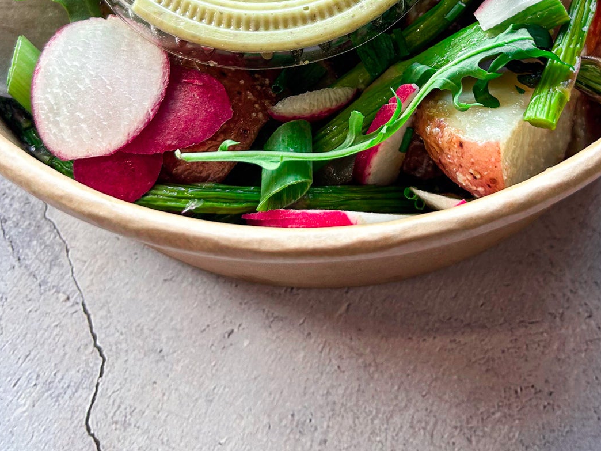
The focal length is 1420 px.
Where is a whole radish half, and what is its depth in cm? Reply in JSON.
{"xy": [97, 88], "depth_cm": 27.5}
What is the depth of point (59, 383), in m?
0.305
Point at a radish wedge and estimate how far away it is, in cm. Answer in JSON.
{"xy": [318, 219], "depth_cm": 26.8}
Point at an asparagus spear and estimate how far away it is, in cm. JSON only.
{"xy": [574, 28], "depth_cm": 28.0}
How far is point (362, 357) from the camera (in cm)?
30.6
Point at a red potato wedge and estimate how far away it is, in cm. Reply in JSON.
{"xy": [490, 139], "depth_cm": 26.6}
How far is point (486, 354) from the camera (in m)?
0.305
